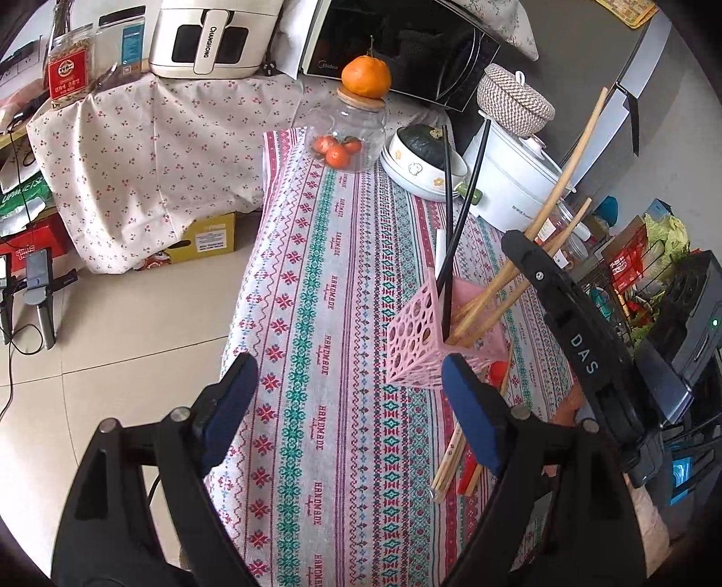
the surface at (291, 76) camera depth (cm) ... 41.0
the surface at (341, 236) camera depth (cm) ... 35.0
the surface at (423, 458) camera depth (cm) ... 22.6
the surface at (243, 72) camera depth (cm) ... 37.8
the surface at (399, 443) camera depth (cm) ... 22.9
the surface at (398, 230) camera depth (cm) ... 39.8
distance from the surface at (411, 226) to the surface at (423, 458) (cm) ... 32.1
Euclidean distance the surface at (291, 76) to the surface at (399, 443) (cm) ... 59.4
